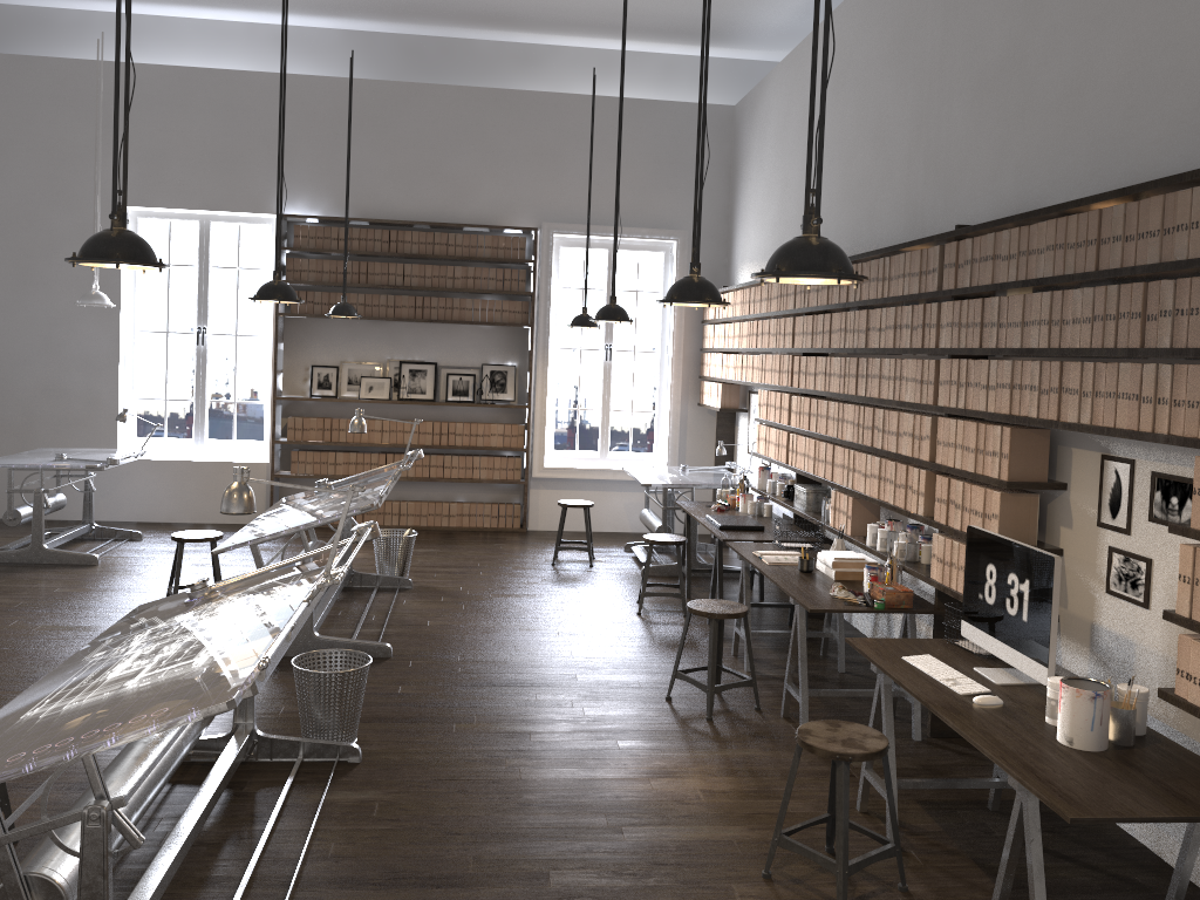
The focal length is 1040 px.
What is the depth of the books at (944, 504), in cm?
492.1
